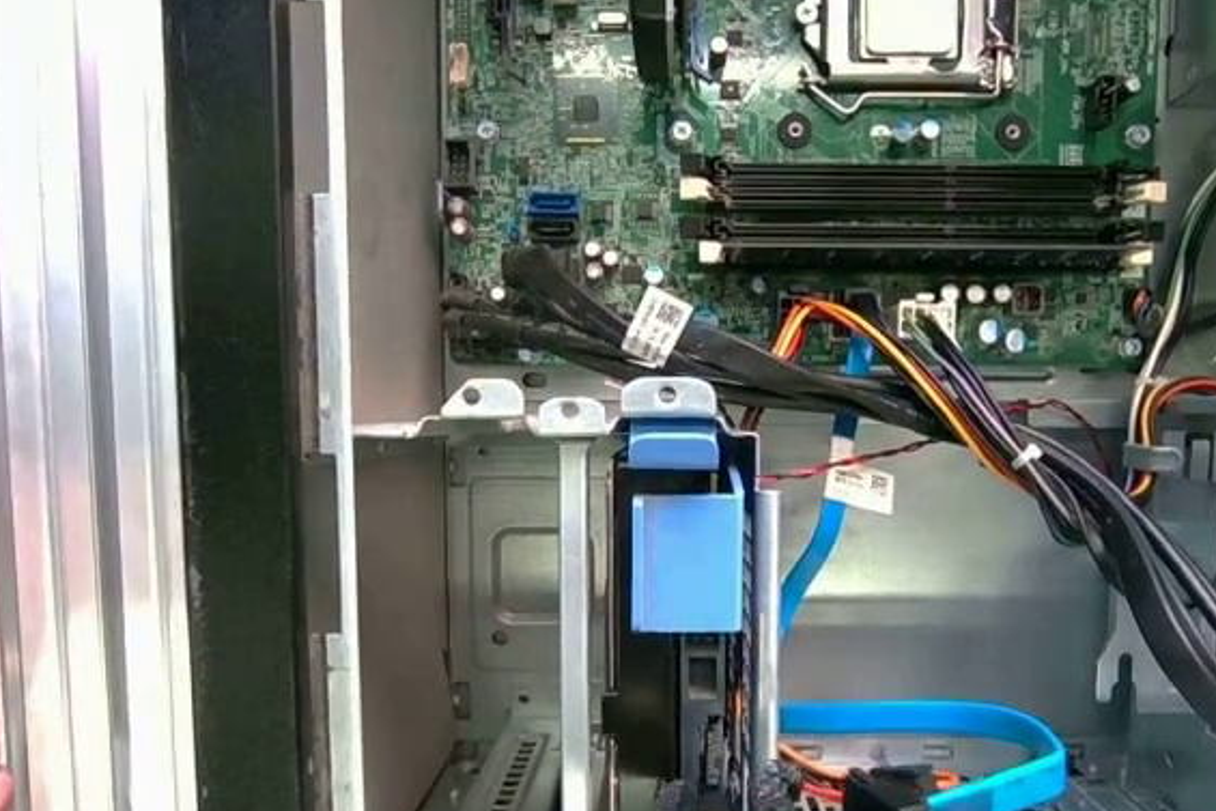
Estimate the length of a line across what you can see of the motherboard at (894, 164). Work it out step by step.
Real size ~ 24.1 cm
Edge pixels: (444, 164), (1154, 164)
Size in pixels = 1154 - 444 = 710 px
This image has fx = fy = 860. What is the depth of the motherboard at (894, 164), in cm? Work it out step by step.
Depth = focal length * real size / size in pixels = 860 * 24.1 / 710 = 29.2 cm
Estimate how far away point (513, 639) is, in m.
0.317
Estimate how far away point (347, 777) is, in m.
0.153
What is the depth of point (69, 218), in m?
0.310
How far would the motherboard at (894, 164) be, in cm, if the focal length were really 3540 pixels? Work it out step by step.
Depth = focal length * real size / size in pixels = 3540 * 24.1 / 710 = 120.2 cm
